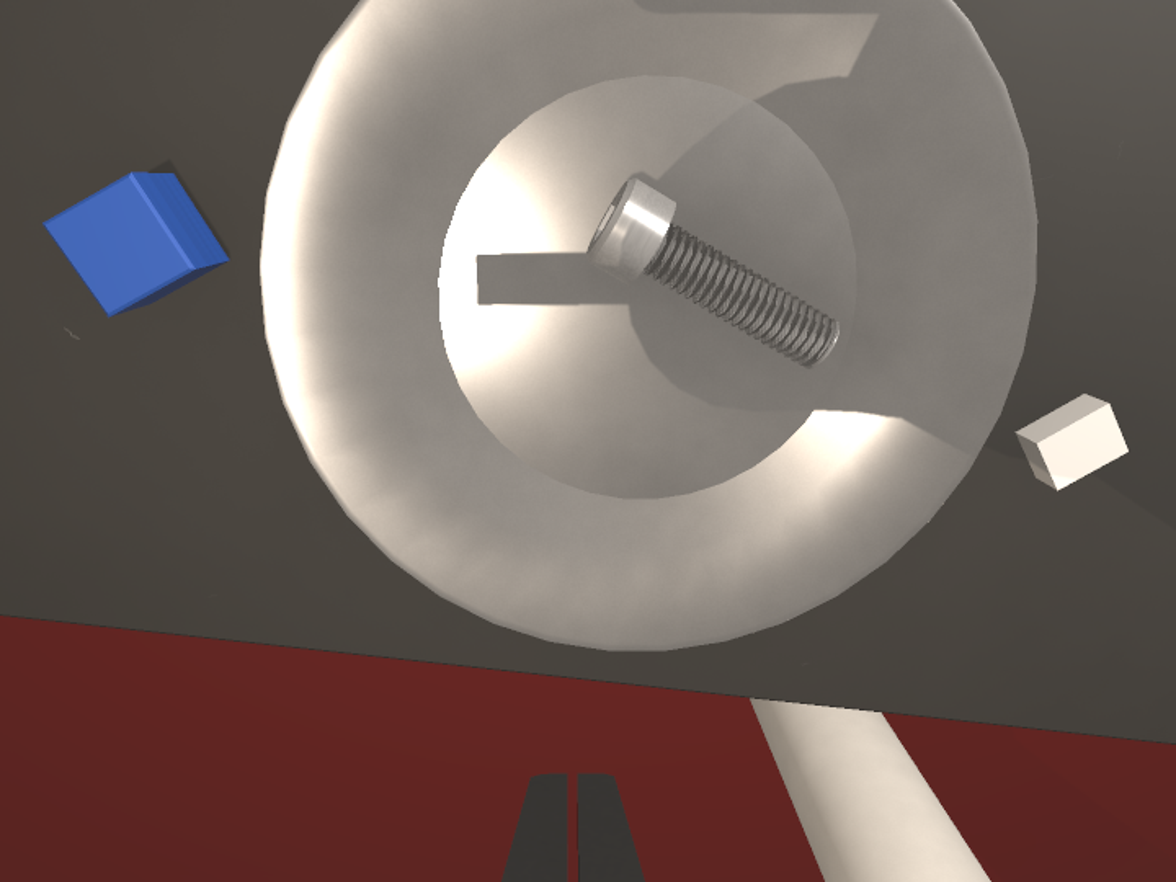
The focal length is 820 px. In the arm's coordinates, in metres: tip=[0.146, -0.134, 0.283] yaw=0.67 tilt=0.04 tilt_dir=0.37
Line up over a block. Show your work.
Block: at (136, 240)
Spot straight below the gripper: (545, 351)
Offset right in the image ≈ -0.126 m
Offset up in the image ≈ 0.041 m
Image right, in the arm's axes = (cos(yaw), sin(yaw)) = (cos(0.67), sin(0.67)) = (0.784, 0.621)
Image up, in the arm's axes = (-sin(yaw), cos(yaw)) = (-0.621, 0.784)
Move = offset right * image right + offset up * image up = -0.126 * (0.784, 0.621) + 0.041 * (-0.621, 0.784) = (-0.124, -0.046) m
Target = tip + move = (0.146, -0.134) + (-0.124, -0.046) = (0.022, -0.180) m
Length of the move = sqrt((-0.124)^2 + (-0.046)^2) = 0.132 m
Lined up before the move (within 0.02 m)? 0.132 >= 0.02, so no
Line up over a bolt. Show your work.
Bolt: at (704, 275)
Spot straight below the gripper: (545, 351)
Offset right in the image ≈ 0.052 m
Offset up in the image ≈ 0.030 m
Image right, in the arm's axes = (cos(yaw), sin(yaw)) = (cos(0.67), sin(0.67)) = (0.784, 0.621)
Image up, in the arm's axes = (-sin(yaw), cos(yaw)) = (-0.621, 0.784)
Move = offset right * image right + offset up * image up = 0.052 * (0.784, 0.621) + 0.030 * (-0.621, 0.784) = (0.022, 0.056) m
Target = tip + move = (0.146, -0.134) + (0.022, 0.056) = (0.168, -0.078) m
Length of the move = sqrt(0.022^2 + 0.056^2) = 0.060 m
Lined up before the move (within 0.02 m)? 0.060 >= 0.02, so no
